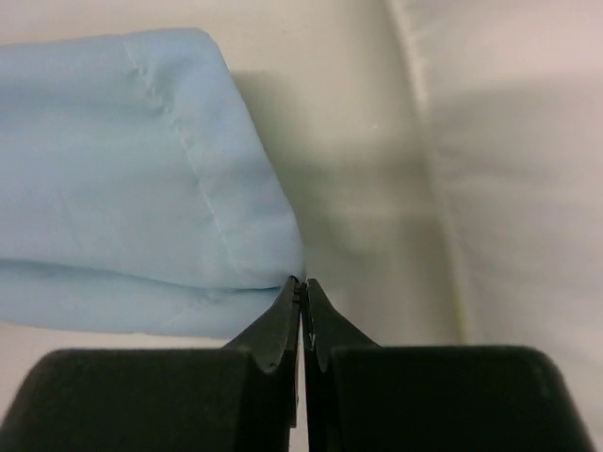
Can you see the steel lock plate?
No.

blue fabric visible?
Yes.

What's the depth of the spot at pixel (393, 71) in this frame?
182 mm.

